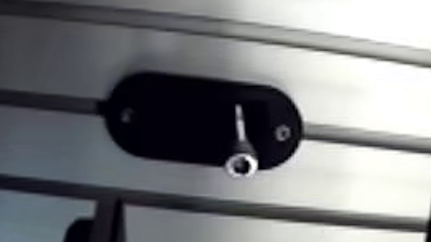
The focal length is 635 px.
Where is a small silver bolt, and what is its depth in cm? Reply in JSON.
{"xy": [244, 142], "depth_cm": 29.8}
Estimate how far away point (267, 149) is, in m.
0.330
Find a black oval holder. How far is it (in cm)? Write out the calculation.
Location: (163, 117)
Edges: (195, 163), (206, 78)
Size in pixels = √((206 − 195)² + (163 − 78)²) = 86 px
Actual size ≈ 4.4 cm
Depth = focal length × actual size / size in pixels = 635 × 4.4 / 86 = 32.5 cm
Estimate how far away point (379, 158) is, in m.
0.346
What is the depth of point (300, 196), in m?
0.352
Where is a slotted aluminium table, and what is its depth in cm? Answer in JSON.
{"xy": [2, 23], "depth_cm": 32.4}
